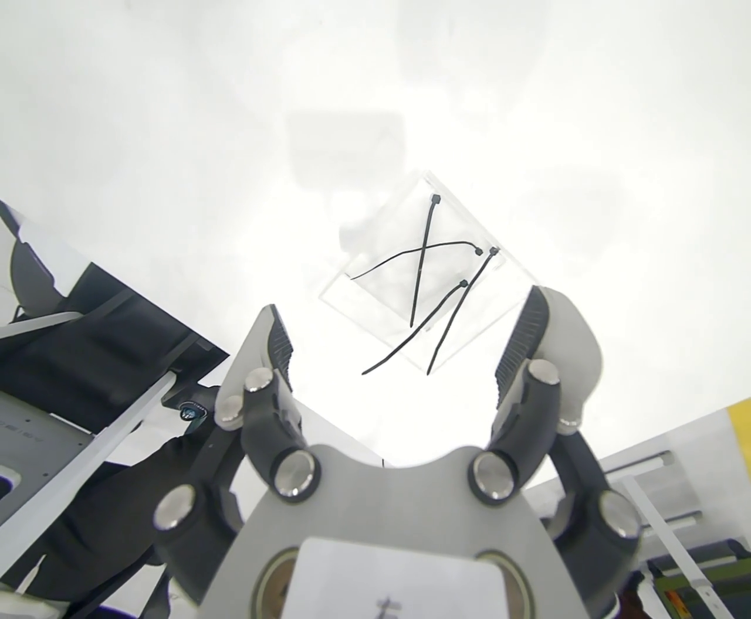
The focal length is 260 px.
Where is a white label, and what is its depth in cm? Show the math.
Position in the image: (337, 579)
Edge pixels: (292, 578), (503, 578)
Size in the image = 503 - 292 = 211 px
Physical size ≈ 3.4 cm
Distance = focal length * physical size / size in the image = 260 * 3.4 / 211 = 4.2 cm
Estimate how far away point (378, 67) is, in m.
0.139
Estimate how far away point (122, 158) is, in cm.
16.0
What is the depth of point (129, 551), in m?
0.606
